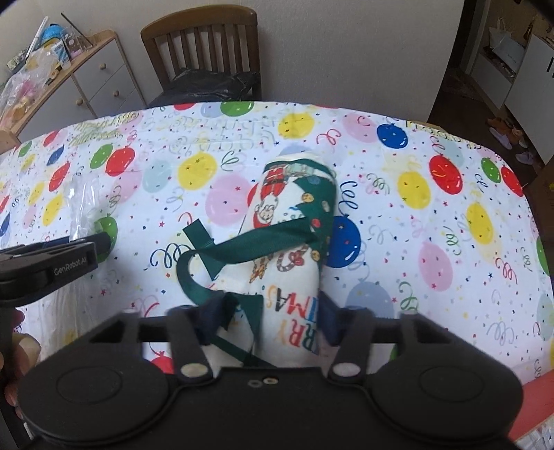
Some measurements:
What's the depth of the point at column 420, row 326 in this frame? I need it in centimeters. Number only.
7.8
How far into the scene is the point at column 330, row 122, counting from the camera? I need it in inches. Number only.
10.2
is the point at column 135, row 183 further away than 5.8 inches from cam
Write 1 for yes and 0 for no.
1
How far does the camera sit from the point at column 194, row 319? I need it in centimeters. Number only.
9.0
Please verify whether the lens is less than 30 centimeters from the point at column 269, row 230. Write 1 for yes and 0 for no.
1
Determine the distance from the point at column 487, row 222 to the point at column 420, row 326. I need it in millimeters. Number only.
211
